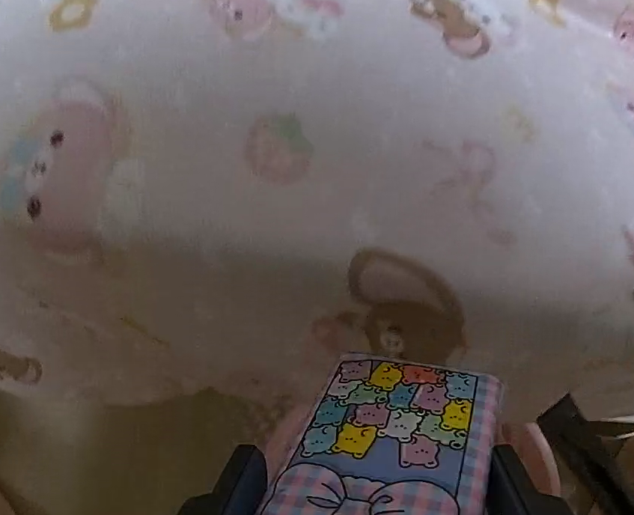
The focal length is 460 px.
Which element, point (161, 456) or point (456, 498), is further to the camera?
point (161, 456)

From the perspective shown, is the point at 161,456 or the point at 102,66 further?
the point at 161,456

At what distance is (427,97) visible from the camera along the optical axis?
16.4 cm

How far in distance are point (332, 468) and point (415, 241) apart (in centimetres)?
6.6

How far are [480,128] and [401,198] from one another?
53 millimetres

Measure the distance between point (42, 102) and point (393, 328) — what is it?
0.15 m

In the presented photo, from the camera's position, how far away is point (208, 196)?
0.416ft

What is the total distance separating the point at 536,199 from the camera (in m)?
0.15

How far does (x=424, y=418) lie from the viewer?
110 millimetres

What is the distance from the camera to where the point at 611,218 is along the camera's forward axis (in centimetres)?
15.1

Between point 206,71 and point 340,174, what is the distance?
0.215ft

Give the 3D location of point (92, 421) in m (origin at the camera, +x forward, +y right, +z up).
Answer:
(0.467, -0.268, -0.178)

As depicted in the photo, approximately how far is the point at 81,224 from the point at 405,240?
92 millimetres

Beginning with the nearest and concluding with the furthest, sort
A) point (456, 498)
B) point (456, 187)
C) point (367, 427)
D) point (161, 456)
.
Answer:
1. point (456, 498)
2. point (367, 427)
3. point (456, 187)
4. point (161, 456)

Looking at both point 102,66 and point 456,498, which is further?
point 102,66

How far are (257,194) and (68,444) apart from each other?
0.48 m

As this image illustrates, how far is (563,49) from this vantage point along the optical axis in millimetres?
215

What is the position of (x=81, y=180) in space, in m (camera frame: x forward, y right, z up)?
(0.125, -0.070, 0.025)

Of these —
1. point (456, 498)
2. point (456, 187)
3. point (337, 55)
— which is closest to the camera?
point (456, 498)

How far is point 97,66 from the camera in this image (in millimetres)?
151

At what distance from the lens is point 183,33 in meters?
0.17

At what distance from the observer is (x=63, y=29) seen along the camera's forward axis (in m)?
0.16

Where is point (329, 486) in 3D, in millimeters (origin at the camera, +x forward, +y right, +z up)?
(95, 2, -52)
